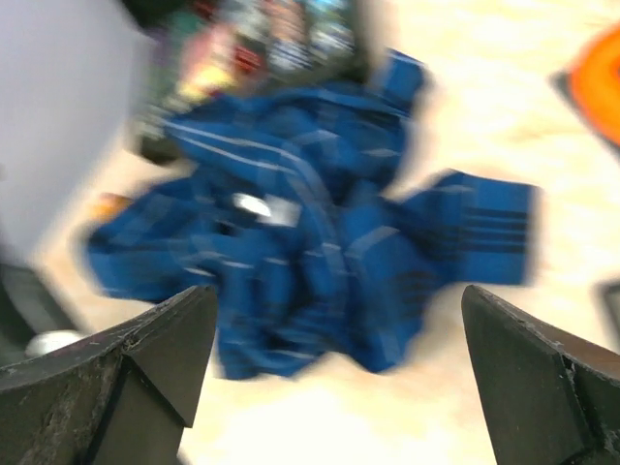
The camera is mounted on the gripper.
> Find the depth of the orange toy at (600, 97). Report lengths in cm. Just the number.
33.3
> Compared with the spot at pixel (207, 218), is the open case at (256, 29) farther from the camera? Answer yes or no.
Yes
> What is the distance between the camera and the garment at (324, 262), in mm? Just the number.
355
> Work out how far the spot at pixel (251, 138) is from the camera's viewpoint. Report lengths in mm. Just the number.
407
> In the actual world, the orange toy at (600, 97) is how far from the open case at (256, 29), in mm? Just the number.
385
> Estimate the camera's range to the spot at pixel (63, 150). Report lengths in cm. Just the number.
70.5
